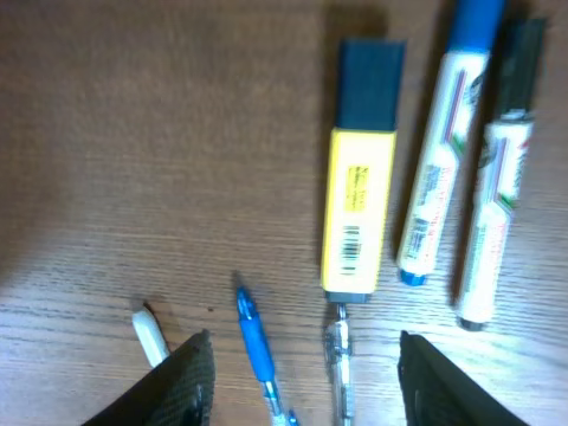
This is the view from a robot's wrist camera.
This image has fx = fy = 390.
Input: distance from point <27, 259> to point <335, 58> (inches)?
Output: around 7.2 in
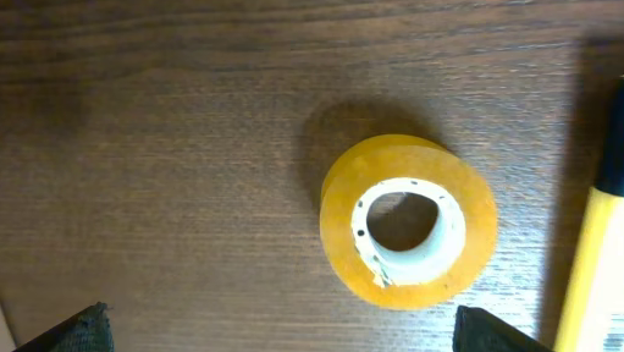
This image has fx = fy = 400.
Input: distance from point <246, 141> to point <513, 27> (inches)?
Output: around 3.6 in
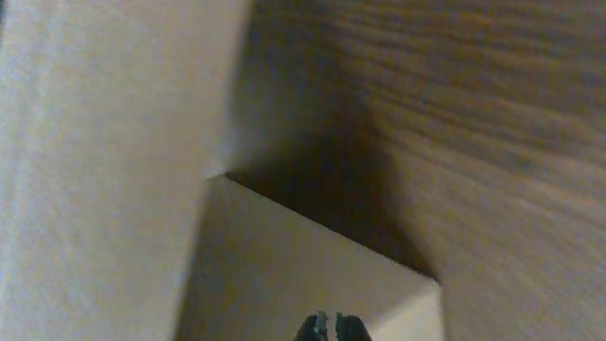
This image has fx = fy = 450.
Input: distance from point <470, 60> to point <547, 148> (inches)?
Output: around 1.1 in
